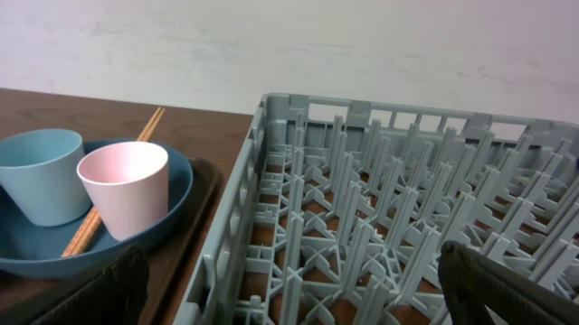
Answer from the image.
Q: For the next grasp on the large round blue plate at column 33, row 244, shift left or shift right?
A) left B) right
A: A
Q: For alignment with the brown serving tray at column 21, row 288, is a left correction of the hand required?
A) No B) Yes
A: B
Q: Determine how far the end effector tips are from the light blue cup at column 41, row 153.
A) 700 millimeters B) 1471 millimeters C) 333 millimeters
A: C
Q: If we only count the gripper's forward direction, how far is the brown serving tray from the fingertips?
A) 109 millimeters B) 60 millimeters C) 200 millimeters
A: A
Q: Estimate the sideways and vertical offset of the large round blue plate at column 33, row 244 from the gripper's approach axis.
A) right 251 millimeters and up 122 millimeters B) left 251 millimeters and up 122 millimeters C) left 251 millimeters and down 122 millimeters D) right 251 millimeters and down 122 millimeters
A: C
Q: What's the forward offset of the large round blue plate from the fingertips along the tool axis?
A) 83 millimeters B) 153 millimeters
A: B
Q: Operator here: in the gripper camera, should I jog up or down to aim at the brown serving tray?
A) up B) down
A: B
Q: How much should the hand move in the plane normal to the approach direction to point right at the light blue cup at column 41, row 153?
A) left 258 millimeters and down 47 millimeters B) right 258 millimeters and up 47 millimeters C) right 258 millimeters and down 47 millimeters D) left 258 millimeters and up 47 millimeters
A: A
